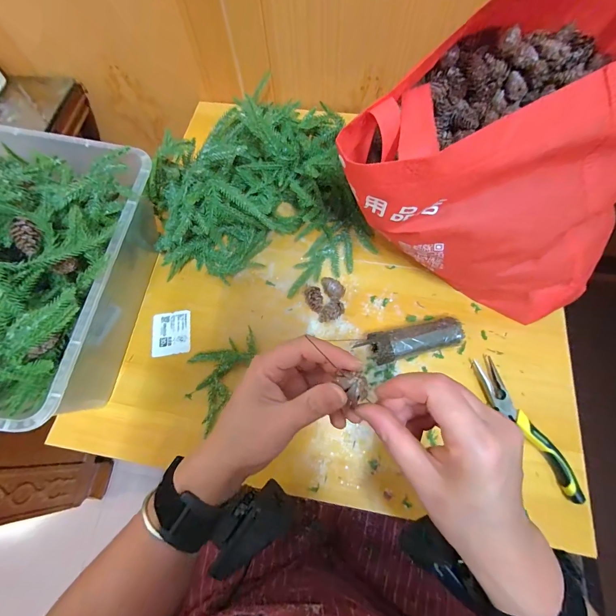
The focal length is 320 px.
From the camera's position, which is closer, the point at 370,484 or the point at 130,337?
the point at 370,484

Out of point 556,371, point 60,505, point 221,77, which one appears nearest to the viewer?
point 556,371

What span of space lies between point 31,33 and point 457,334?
0.868m

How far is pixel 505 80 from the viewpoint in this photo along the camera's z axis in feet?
1.270

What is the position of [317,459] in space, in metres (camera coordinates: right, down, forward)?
(0.010, 0.167, 0.353)

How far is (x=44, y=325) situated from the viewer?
26.3 centimetres

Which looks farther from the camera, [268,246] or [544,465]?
[268,246]

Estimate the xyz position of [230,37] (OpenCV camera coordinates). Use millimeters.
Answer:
(-120, -421, 501)

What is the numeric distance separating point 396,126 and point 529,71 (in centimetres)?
24.5

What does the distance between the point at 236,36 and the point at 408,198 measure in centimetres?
43.7

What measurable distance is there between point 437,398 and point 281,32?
57.2 centimetres

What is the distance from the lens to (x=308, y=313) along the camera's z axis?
42.1cm

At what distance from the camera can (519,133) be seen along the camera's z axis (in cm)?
25.7

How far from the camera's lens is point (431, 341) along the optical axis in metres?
0.379

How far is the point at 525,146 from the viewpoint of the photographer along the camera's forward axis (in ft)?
0.873

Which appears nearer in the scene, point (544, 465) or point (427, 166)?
point (427, 166)

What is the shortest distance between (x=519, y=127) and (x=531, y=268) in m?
0.169

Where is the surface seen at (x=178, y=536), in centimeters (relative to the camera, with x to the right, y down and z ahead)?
(-8.9, 15.6, 22.0)

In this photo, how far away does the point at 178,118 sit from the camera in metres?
0.643

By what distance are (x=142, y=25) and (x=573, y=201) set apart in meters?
0.679

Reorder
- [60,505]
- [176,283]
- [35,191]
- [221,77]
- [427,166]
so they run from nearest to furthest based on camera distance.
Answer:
[427,166]
[35,191]
[176,283]
[221,77]
[60,505]

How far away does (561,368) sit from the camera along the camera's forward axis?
38.1 centimetres

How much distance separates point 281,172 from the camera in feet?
1.462
